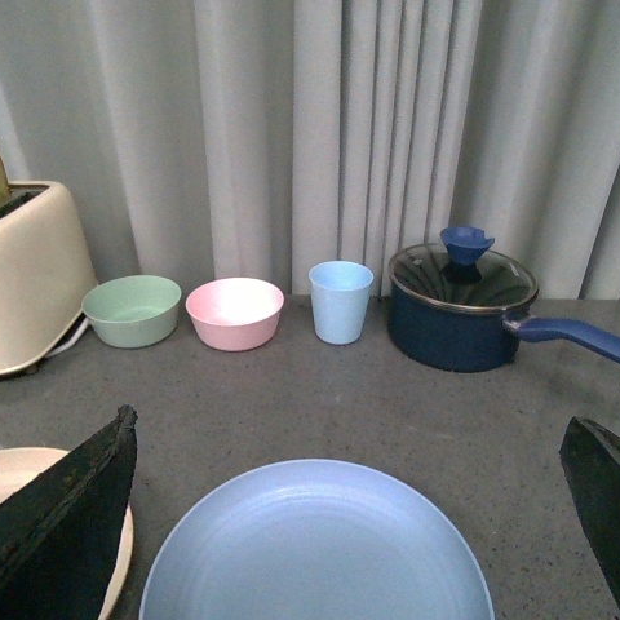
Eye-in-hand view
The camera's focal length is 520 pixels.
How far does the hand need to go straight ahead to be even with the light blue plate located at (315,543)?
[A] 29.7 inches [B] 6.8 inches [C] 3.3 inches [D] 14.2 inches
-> [B] 6.8 inches
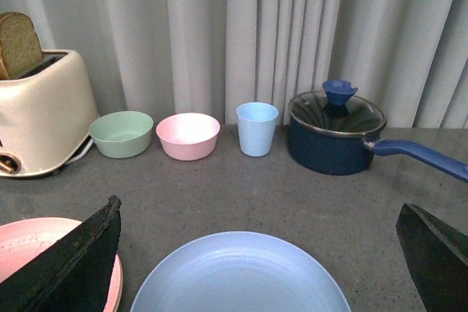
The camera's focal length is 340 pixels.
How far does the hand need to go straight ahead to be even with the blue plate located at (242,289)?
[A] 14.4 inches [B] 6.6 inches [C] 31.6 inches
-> [B] 6.6 inches
